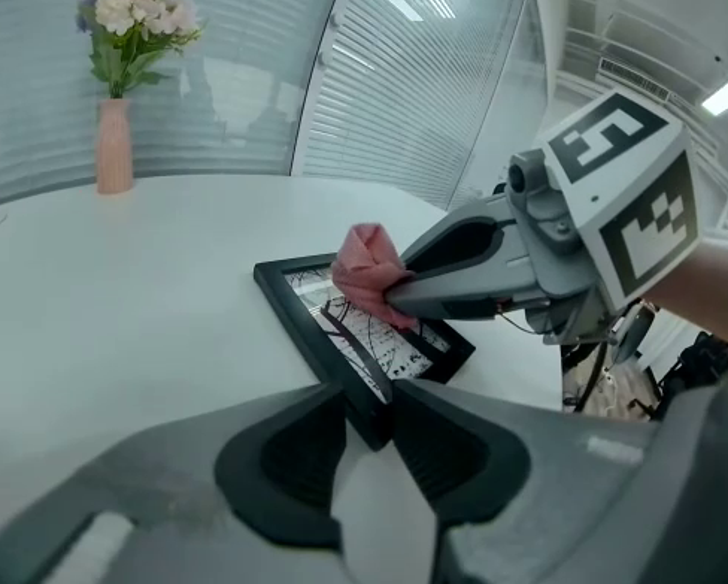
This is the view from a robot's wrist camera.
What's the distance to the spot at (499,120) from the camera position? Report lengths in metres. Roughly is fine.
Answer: I'd estimate 1.09 metres.
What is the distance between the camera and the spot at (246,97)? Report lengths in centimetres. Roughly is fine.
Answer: That's 30 centimetres.
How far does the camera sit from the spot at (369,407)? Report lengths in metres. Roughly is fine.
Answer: The depth is 0.11 metres.
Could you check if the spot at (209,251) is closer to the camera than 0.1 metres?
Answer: Nope
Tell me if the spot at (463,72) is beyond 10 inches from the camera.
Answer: Yep
